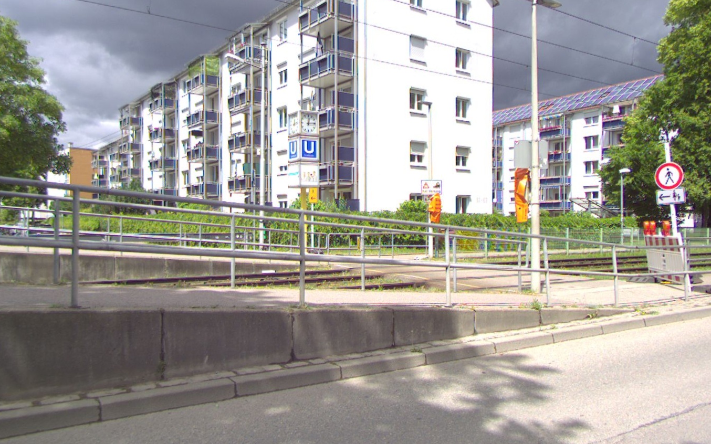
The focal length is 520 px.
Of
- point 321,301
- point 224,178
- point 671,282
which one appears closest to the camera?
point 321,301

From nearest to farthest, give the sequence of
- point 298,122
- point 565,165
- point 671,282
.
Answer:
point 671,282 < point 298,122 < point 565,165

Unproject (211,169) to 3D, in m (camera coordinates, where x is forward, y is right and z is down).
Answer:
(41.42, -11.86, -4.16)

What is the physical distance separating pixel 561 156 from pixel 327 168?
46.7 meters

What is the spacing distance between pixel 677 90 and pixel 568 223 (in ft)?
57.6

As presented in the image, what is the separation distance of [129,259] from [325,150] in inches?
733

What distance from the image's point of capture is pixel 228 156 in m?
35.6

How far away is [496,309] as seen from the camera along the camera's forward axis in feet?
21.0

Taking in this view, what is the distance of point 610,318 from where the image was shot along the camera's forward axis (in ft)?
23.9

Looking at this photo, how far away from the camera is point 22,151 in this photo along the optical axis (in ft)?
90.4

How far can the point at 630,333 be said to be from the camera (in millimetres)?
6773

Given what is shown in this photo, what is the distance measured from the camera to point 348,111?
89.2ft

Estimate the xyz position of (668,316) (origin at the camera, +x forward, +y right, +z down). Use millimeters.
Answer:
(7977, 4448, 1306)

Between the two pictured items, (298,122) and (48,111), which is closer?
(298,122)

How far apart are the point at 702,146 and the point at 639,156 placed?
3.39m

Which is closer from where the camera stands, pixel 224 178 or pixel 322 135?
pixel 322 135

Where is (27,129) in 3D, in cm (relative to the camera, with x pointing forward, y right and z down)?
(2933, -1987, -539)

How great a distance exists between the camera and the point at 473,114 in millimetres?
31910

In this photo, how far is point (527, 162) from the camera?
9764mm

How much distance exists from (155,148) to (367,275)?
45294mm

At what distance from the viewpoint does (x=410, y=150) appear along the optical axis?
29.2 m

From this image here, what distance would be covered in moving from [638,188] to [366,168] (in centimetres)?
2111

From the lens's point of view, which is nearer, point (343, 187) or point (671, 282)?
point (671, 282)
